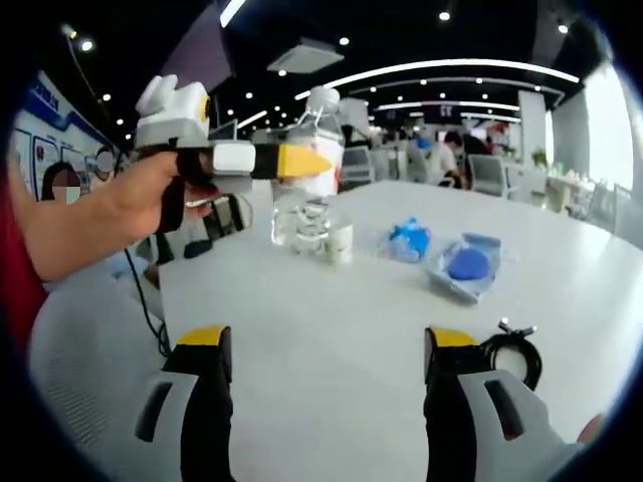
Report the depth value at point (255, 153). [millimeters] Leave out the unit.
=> 149
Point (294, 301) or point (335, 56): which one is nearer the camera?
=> point (294, 301)
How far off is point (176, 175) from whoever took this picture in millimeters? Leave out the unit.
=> 140
